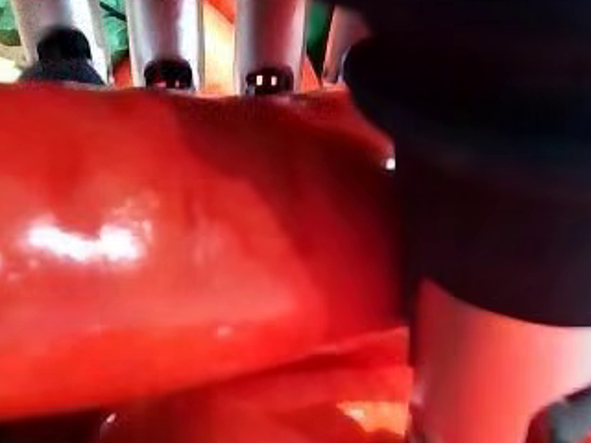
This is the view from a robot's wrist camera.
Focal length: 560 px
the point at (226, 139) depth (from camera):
7.5 cm
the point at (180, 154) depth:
7.2 cm
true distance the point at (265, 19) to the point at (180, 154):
8.0 cm
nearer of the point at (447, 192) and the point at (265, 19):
The point at (447, 192)
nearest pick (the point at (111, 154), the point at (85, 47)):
The point at (111, 154)
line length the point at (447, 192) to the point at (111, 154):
4.1 cm
